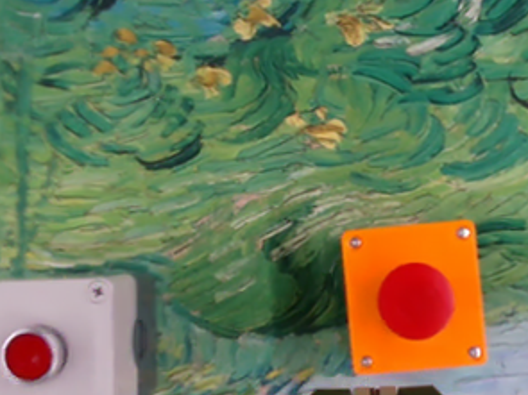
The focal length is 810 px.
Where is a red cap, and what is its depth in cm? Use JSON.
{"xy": [416, 294], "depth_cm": 41.2}
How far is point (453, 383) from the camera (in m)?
0.494
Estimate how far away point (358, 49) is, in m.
0.505
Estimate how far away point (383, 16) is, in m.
0.506
